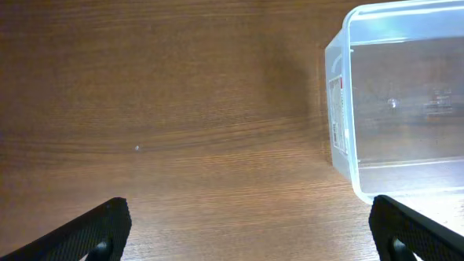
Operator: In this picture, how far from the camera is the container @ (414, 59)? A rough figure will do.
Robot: roughly 33 centimeters
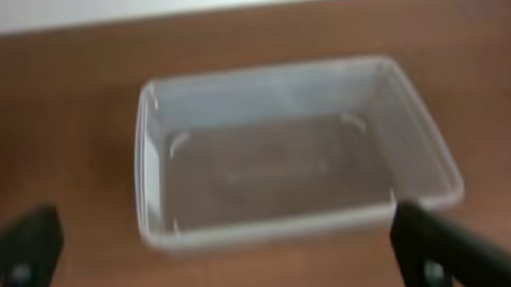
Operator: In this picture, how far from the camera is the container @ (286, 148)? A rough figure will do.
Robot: roughly 47 centimeters
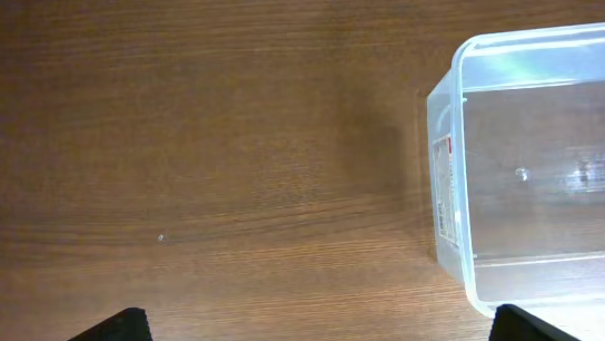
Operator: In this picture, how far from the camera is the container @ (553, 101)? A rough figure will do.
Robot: roughly 33 centimeters
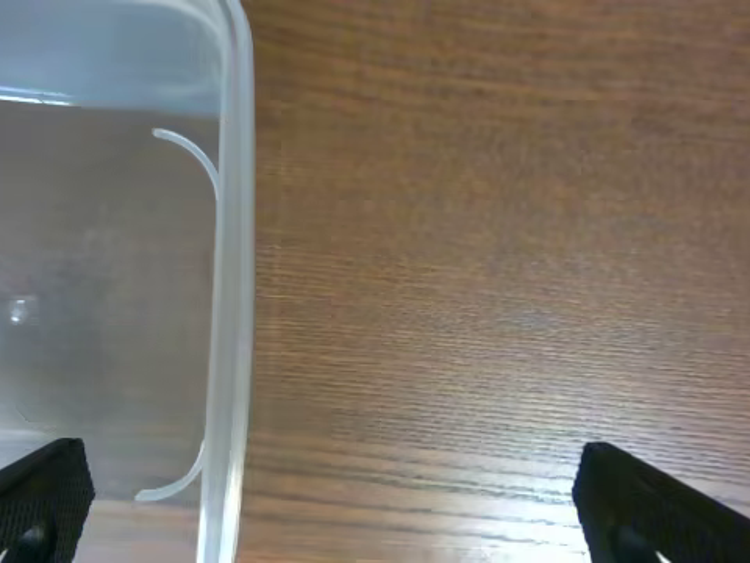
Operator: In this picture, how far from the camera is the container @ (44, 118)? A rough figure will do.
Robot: roughly 19 centimeters
